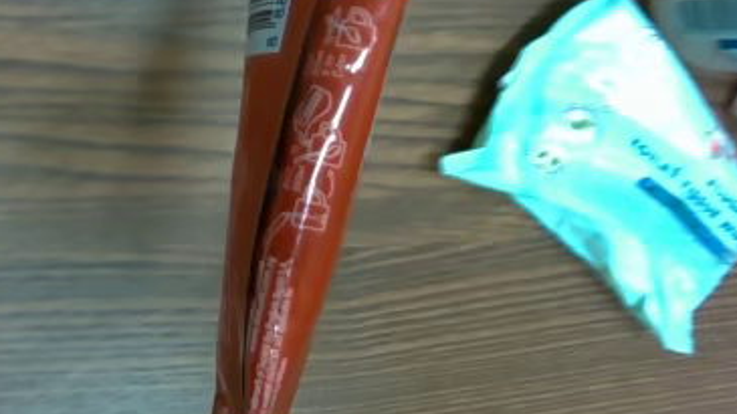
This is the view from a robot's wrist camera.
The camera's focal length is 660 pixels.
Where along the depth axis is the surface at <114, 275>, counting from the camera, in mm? 200
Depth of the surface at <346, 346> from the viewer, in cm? 23.7
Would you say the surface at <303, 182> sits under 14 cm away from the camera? yep
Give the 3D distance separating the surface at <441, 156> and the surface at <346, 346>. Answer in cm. 7.5
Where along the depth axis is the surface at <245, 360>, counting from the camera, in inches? 3.4
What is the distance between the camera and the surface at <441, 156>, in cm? 23.3
